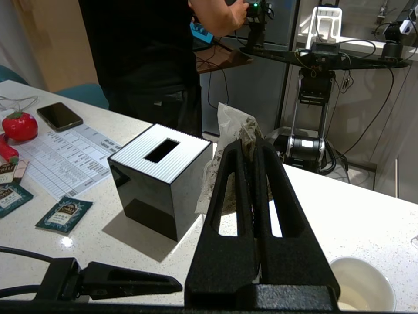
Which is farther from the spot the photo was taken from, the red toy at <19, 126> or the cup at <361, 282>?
the red toy

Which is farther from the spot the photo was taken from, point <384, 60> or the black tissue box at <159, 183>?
point <384, 60>

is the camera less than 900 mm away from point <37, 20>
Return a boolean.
false

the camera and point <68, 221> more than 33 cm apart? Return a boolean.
true

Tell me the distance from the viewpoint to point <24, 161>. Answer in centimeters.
73.0 cm

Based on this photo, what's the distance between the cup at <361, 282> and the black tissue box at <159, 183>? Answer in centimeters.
33.1 cm

